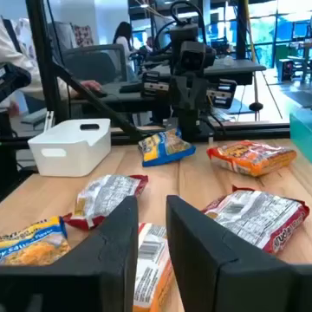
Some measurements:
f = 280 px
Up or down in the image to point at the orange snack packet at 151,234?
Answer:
down
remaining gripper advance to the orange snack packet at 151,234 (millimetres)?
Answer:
188
